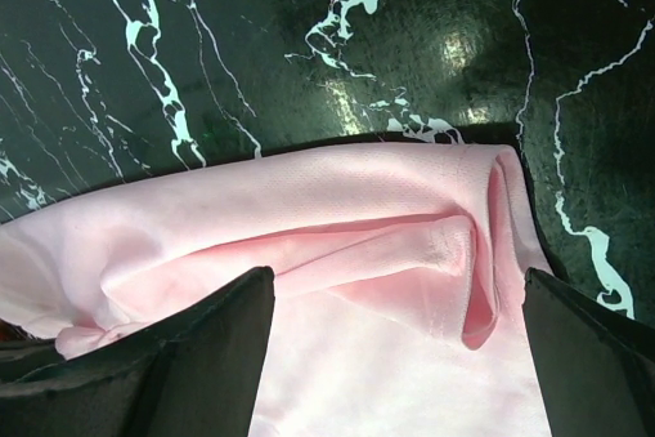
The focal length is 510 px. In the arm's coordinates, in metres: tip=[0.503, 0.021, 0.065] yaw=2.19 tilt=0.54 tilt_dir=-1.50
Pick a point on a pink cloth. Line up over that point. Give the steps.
Pink cloth: pixel (400, 409)
Going straight down, the gripper lands at: (455, 201)
Offset right in the picture ~ -0.028 m
Offset up in the picture ~ -0.155 m
Picture right, in the arm's axes = (cos(yaw), sin(yaw)) = (cos(2.19), sin(2.19)) = (-0.580, 0.814)
Picture up, in the arm's axes = (-sin(yaw), cos(yaw)) = (-0.814, -0.580)
Move = offset right * picture right + offset up * picture up = -0.028 * (-0.580, 0.814) + (-0.155) * (-0.814, -0.580) = (0.142, 0.067) m
Target = tip + move = (0.503, 0.021) + (0.142, 0.067) = (0.645, 0.088) m
Length of the move = sqrt(0.142**2 + 0.067**2) = 0.157 m
Lined up before the move (within 0.02 m)? 0.157 >= 0.02, so no
